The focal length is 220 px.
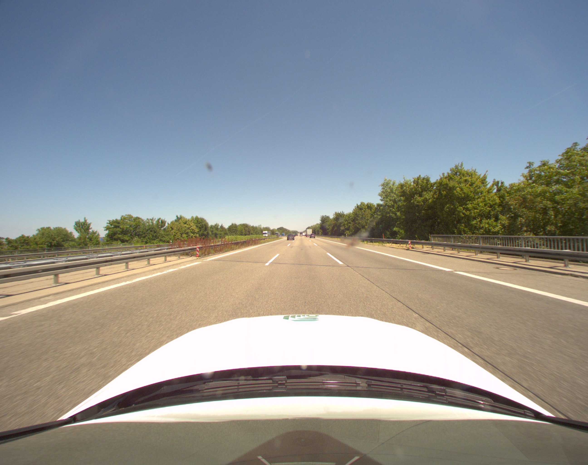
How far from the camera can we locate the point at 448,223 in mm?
20586

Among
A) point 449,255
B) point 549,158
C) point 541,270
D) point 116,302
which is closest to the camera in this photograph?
point 116,302

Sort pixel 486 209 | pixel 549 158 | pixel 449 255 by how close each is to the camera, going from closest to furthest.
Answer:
pixel 449 255 → pixel 549 158 → pixel 486 209

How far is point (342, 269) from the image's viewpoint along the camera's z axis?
29.5 feet

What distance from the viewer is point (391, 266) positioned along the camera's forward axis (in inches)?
371

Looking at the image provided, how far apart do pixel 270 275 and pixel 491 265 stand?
364 inches

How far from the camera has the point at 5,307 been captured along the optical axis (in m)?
4.80

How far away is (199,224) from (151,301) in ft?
221

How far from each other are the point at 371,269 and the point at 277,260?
5.17 meters

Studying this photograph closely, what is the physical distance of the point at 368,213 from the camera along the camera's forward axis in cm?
5183

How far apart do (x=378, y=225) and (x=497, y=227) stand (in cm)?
2317

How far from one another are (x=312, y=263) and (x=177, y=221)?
64.5 metres

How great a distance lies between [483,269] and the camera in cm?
843

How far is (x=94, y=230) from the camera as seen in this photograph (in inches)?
1369

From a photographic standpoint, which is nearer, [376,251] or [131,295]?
[131,295]

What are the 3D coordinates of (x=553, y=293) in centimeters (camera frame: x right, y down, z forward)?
(597, 142, 514)

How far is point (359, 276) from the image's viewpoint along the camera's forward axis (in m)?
7.46

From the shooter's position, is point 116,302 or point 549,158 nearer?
point 116,302

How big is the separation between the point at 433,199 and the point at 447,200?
5.43ft

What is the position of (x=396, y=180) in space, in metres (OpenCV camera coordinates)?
(16.41, -8.31, 36.83)

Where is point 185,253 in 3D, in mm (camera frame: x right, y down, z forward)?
(-7615, 1504, 14861)

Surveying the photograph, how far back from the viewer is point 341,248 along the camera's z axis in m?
21.3

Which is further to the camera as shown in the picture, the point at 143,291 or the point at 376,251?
the point at 376,251
